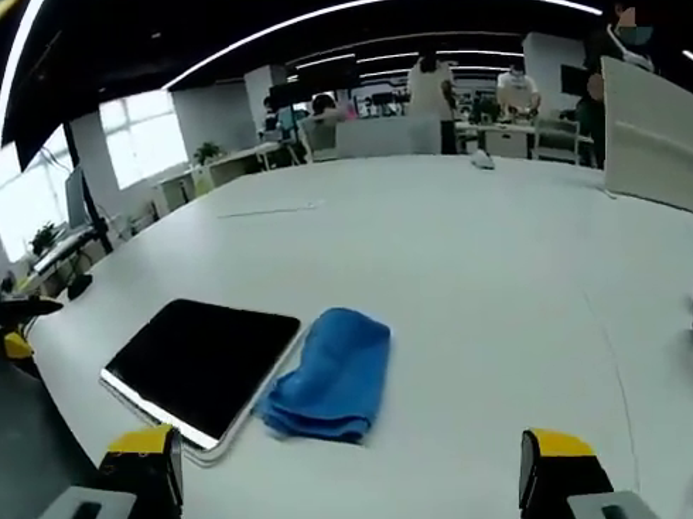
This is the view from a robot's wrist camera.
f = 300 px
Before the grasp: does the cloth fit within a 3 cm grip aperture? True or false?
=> false
